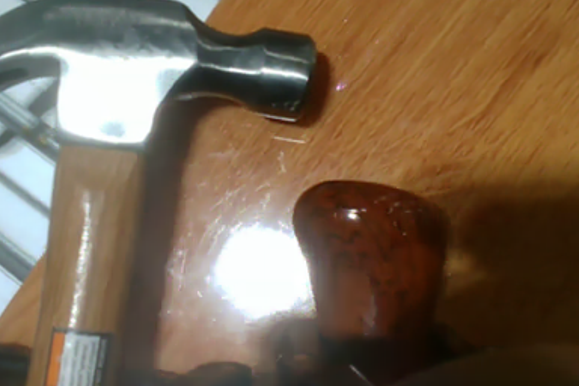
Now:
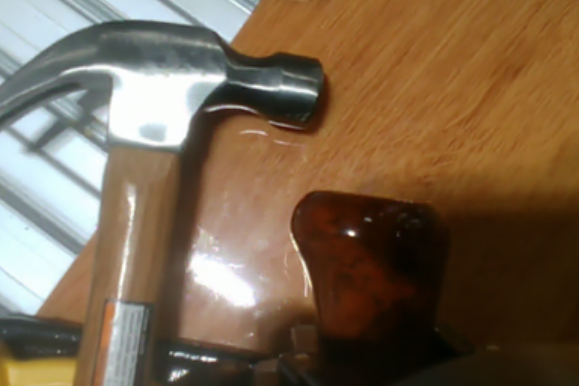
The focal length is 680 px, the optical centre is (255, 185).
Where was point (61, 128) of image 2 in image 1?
[9, 137]
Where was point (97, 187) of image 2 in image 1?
[45, 202]
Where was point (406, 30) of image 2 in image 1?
[403, 14]
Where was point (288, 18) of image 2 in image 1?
[264, 3]
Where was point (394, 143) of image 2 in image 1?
[389, 149]
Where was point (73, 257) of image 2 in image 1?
[18, 281]
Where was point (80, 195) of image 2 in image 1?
[27, 212]
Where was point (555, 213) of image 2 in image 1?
out of view
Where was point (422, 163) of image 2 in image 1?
[423, 172]
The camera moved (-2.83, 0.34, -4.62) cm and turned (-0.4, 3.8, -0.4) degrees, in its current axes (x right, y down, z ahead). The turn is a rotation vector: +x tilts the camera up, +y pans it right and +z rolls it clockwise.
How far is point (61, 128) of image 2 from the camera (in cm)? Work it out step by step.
In image 1: (9, 137)
Lens distortion: small
Without the rotation = (9, 137) rotated by (0.4, -3.8, 0.4) degrees = (-43, 129)
Shift in x = -43 - 61 = -104 px
Pixels from centre = -43 - 255 = -298 px
Depth = (focal length × move right - pixels from centre × move ahead) / shift = (680 × (-2.83) - (-298) × (-4.62)) / (-104) = (-1924.4 - 1376.76) / (-104) = -3301.16 / (-104) = 31.7 cm
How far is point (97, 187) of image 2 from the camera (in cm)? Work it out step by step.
In image 1: (45, 202)
Lens distortion: small
Without the rotation = (45, 202) rotated by (0.4, -3.8, 0.4) degrees = (-6, 196)
Shift in x = -6 - 97 = -103 px
Pixels from centre = -6 - 255 = -261 px
Depth = (focal length × move right - pixels from centre × move ahead) / shift = (680 × (-2.83) - (-261) × (-4.62)) / (-103) = (-1924.4 - 1205.82) / (-103) = -3130.22 / (-103) = 30.4 cm
